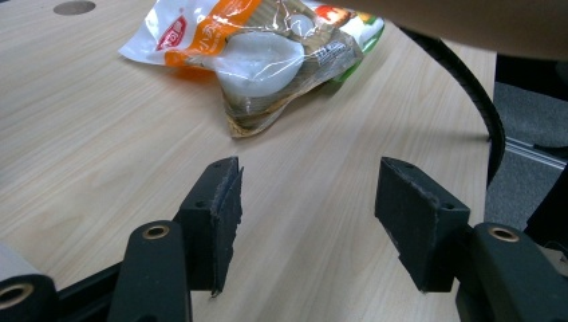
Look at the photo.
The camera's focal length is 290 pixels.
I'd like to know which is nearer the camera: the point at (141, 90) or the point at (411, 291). The point at (411, 291) is nearer the lens.
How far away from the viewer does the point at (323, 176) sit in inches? It's roughly 8.7 inches from the lens.
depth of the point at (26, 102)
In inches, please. Somewhere near 10.1 inches.
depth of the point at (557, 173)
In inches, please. 42.4 inches.
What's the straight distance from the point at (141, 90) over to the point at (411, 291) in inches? roughly 10.9 inches
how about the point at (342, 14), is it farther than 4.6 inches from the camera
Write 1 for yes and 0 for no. 1
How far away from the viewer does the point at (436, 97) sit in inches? It's roughly 11.7 inches from the lens.
